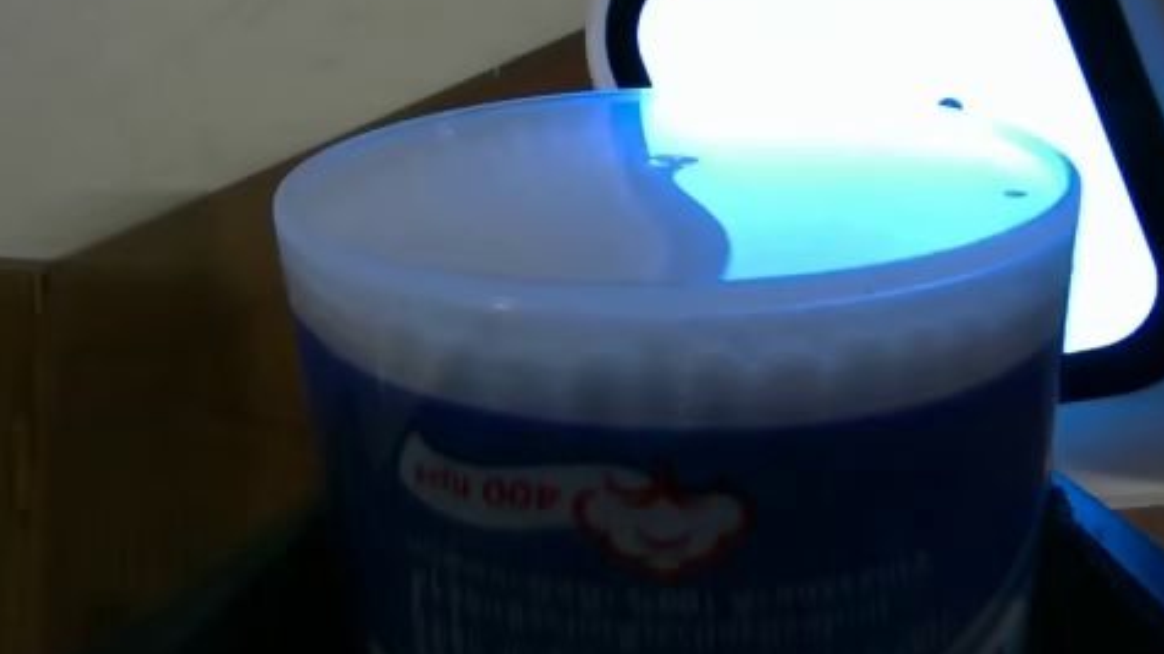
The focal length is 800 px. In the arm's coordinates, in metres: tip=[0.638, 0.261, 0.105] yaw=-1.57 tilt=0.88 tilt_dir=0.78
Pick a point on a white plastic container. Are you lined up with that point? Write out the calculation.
White plastic container: pixel (682, 331)
Where the gripper would land if lowered vertically: (670, 533)
Error right in the picture: about 0.029 m
Error up in the picture: about 0.022 m
Picture right, in the arm's axes = (cos(yaw), sin(yaw)) = (cos(-1.57), sin(-1.57)) = (0.001, -1.000)
Picture up, in the arm's axes = (-sin(yaw), cos(yaw)) = (1.000, 0.001)
Move = error right * picture right + error up * picture up = 0.029 * (0.001, -1.000) + 0.022 * (1.000, 0.001) = (0.022, -0.029) m
Target = tip + move = (0.638, 0.261) + (0.022, -0.029) = (0.660, 0.232) m
Length of the move = sqrt(0.022^2 + (-0.029)^2) = 0.036 m
Lined up (within 0.02 m)? 0.036 >= 0.02, so no
